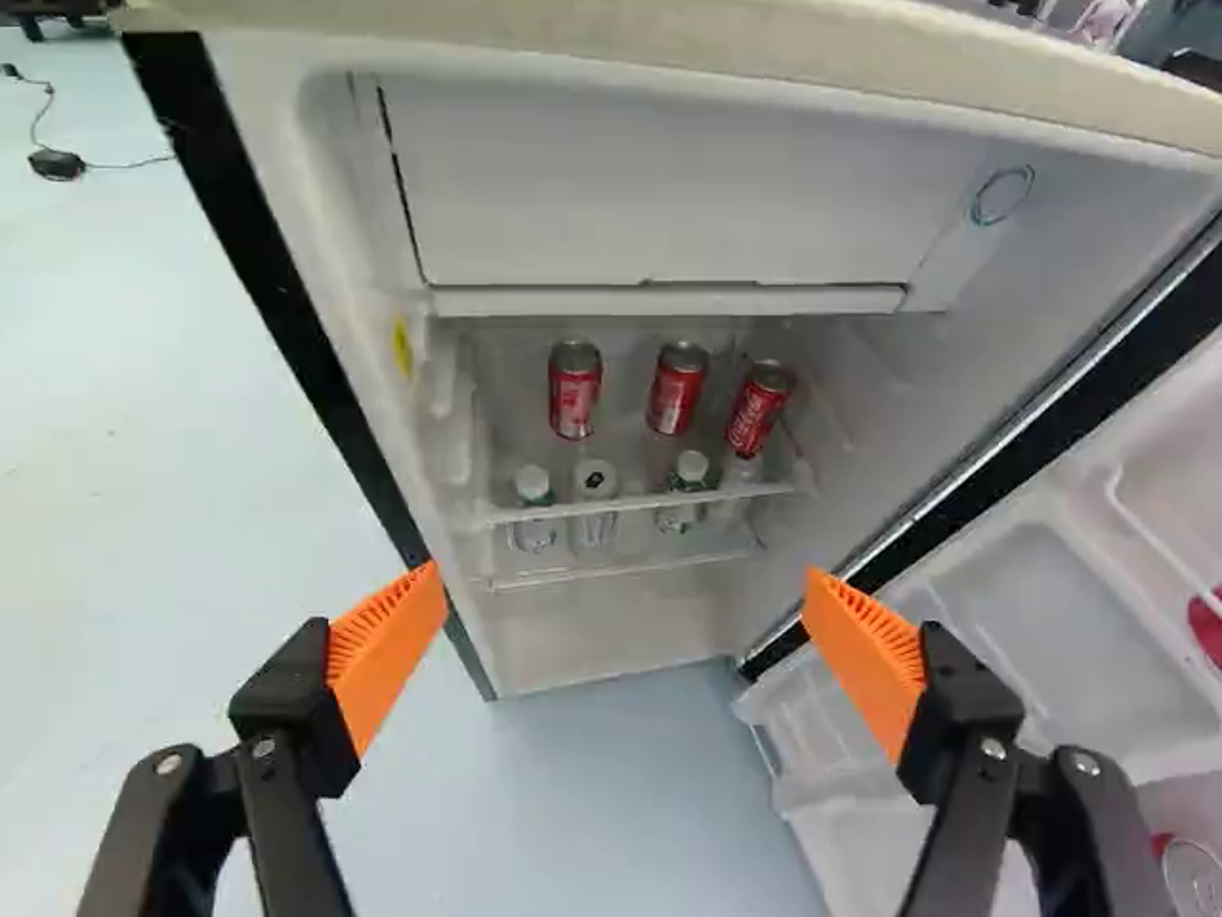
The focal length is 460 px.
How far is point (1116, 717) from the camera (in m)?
0.253
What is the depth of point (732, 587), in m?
0.795
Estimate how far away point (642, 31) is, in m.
0.130
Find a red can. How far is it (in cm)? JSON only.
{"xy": [680, 371], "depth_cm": 48.6}
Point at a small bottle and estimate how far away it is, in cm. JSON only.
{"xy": [531, 482], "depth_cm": 53.7}
